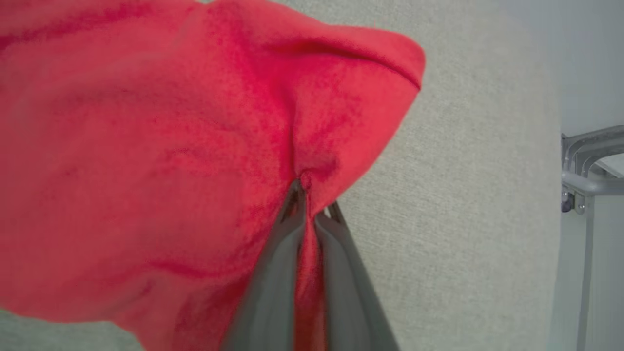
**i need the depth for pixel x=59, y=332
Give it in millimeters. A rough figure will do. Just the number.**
104

